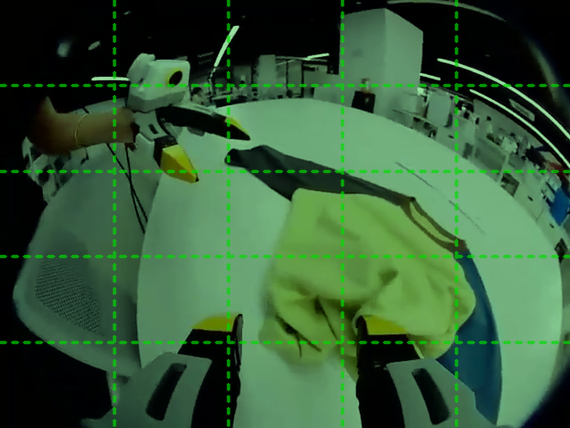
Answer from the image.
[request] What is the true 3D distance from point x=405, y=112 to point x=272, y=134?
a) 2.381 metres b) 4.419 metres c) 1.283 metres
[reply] a
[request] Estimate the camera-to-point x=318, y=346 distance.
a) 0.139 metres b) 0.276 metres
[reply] a
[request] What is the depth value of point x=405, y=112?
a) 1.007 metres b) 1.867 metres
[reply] b
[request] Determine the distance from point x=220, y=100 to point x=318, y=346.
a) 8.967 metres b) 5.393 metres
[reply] b
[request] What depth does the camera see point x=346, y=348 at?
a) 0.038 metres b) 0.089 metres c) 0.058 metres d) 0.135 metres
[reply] d
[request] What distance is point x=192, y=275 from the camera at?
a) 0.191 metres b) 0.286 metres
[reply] a
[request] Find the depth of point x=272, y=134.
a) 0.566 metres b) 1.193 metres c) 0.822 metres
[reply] a
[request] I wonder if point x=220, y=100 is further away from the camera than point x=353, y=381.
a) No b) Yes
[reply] b
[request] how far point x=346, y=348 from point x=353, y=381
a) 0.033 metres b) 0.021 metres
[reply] a
